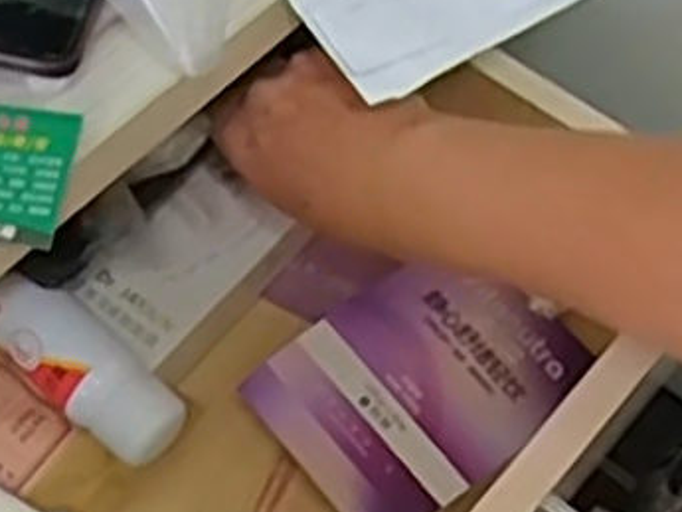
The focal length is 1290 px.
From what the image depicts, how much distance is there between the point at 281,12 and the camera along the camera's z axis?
494mm

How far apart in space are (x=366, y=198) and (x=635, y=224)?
0.113 metres

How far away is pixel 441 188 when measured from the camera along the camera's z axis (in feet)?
1.540

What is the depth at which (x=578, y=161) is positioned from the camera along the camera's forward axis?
428 millimetres

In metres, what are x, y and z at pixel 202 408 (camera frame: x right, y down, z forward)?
(-0.062, 0.068, 0.573)

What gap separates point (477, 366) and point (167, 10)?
227 millimetres

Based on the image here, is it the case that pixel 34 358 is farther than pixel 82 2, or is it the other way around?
pixel 34 358

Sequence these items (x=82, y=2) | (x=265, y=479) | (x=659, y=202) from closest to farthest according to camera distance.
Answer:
(x=659, y=202) → (x=82, y=2) → (x=265, y=479)

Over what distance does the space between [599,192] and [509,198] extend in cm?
3.8

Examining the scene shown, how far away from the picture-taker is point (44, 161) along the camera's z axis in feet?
1.412

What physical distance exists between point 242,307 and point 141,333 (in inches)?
2.94

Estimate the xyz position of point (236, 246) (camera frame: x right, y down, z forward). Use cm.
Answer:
(-4.8, -0.5, 58.4)

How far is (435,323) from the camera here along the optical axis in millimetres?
587

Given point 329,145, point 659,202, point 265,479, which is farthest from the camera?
point 265,479

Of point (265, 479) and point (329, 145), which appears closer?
point (329, 145)

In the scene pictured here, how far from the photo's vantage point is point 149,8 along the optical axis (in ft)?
1.445

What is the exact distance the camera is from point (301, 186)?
50.8cm

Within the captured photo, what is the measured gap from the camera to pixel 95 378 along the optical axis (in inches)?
20.35

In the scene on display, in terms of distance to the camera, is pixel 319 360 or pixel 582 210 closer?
pixel 582 210

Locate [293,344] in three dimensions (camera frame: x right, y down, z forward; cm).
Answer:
(-2.1, 4.0, 57.5)

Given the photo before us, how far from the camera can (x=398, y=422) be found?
56.1 centimetres

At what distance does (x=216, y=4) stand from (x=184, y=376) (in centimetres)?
19.2

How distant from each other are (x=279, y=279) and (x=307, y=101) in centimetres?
12.1
